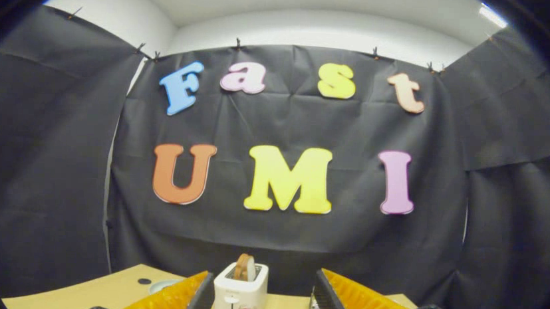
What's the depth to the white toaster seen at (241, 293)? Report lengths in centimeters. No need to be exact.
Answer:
40 centimeters
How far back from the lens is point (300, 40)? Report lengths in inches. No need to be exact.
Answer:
50 inches
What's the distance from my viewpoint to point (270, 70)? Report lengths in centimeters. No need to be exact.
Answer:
114 centimeters
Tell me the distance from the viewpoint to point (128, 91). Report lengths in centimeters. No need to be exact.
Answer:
118 centimeters
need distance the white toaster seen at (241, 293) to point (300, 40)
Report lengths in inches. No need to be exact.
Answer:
61 inches
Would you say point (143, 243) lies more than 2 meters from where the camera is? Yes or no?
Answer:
no
